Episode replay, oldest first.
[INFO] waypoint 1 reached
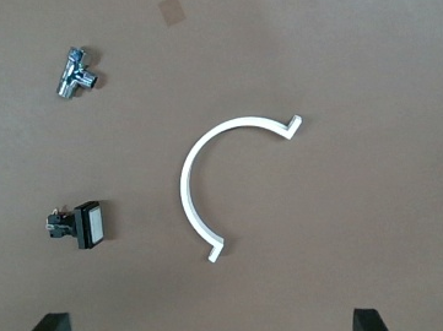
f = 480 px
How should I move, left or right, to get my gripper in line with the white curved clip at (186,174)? left
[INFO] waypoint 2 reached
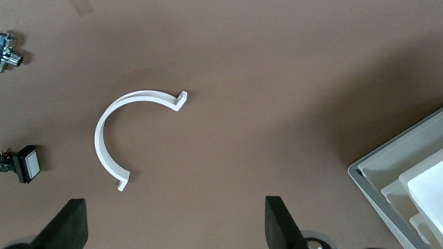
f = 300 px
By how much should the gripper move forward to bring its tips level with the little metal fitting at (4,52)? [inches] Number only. 10.2
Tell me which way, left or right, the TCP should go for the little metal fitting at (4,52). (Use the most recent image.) left
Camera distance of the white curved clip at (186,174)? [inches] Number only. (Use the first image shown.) 21.7
